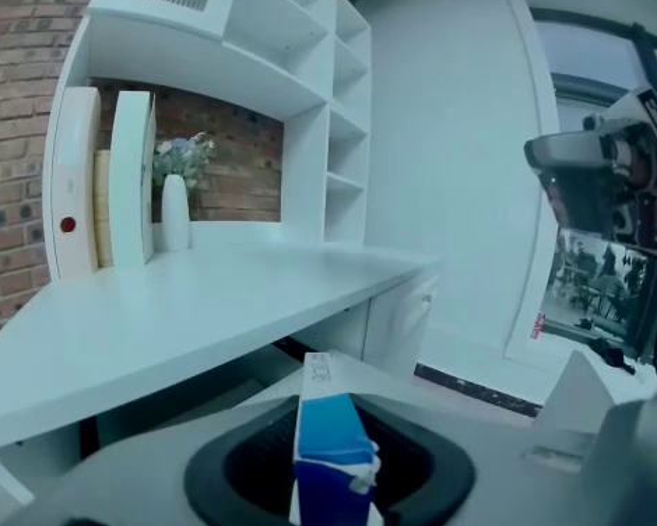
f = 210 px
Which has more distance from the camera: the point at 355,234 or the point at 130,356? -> the point at 355,234
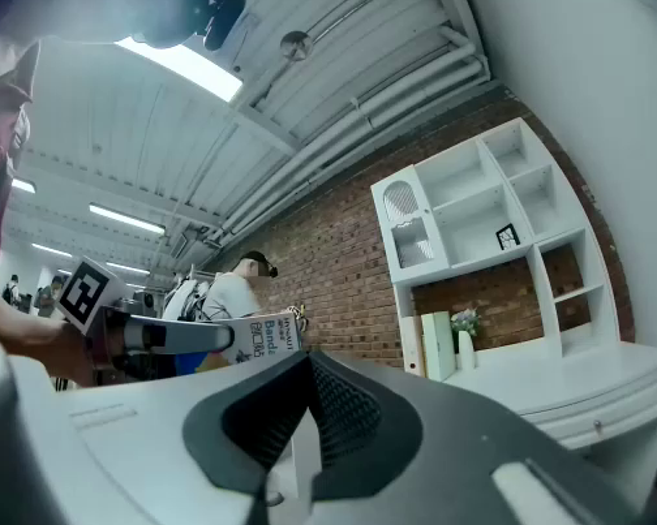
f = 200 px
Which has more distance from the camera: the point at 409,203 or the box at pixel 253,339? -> the point at 409,203
